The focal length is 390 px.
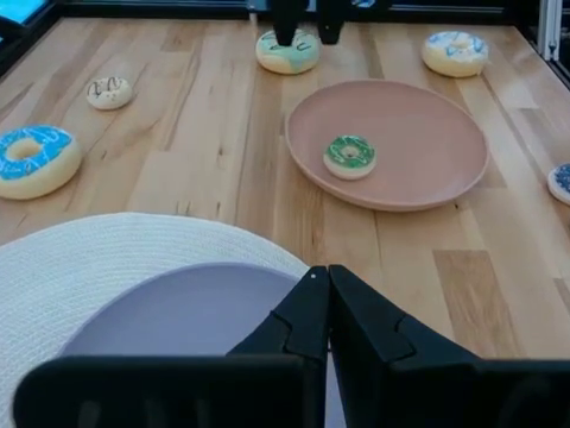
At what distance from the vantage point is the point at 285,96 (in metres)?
0.463

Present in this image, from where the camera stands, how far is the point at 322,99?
41.9 cm

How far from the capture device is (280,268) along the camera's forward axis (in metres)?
0.297

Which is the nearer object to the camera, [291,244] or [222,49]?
[291,244]

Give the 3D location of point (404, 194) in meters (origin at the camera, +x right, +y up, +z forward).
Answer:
(0.108, 0.018, 0.344)

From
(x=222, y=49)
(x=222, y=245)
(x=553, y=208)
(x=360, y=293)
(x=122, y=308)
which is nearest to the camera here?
(x=360, y=293)

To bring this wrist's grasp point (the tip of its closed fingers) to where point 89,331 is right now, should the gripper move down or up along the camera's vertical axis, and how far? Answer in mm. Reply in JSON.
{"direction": "down", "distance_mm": 53}

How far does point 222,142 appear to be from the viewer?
0.406m

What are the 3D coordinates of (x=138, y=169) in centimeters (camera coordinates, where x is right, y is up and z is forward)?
(-14.3, 4.3, 37.9)

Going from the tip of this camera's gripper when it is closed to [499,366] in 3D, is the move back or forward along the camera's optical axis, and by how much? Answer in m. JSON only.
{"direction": "back", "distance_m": 0.074}

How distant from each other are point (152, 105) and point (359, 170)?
25.9 cm

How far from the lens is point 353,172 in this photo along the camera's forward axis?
13.70 inches

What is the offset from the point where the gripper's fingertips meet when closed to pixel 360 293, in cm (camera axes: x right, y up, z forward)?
(0.4, 0.3, -2.4)

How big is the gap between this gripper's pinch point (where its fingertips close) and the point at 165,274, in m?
0.190

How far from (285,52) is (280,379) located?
498 mm

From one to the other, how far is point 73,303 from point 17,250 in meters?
0.078

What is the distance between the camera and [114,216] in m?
0.334

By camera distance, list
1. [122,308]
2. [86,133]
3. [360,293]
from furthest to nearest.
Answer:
[86,133], [122,308], [360,293]

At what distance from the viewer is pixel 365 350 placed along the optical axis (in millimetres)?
68

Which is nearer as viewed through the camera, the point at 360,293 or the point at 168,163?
the point at 360,293

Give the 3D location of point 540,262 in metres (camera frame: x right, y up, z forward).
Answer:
(0.207, -0.039, 0.303)

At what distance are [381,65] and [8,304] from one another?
1.585 feet

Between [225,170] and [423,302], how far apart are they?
0.216 metres

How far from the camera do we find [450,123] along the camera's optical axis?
0.400 meters

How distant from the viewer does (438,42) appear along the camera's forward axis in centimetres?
49.8

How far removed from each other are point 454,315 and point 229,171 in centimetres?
23.3

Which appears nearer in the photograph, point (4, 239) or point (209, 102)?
point (4, 239)
